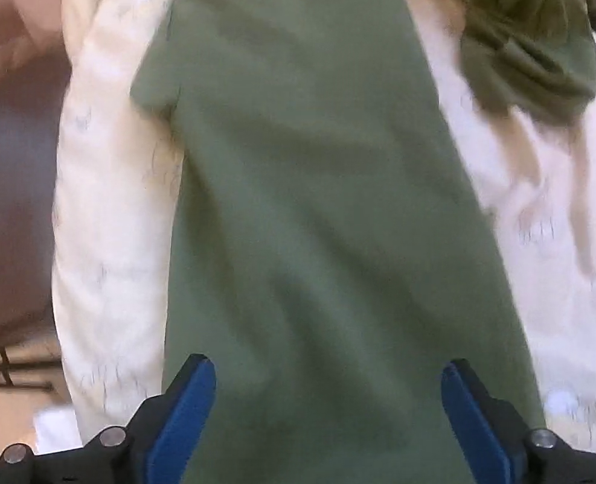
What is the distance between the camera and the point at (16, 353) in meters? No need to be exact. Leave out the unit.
0.31
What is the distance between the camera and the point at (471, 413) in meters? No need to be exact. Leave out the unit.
0.08
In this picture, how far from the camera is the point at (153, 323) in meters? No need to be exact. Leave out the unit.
0.20
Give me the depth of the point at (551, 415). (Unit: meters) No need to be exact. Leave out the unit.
0.17
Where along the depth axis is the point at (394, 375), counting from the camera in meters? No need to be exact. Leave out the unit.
0.18
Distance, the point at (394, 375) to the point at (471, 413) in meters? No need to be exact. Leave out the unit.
0.10
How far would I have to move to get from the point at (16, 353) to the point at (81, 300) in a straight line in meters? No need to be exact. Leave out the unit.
0.22
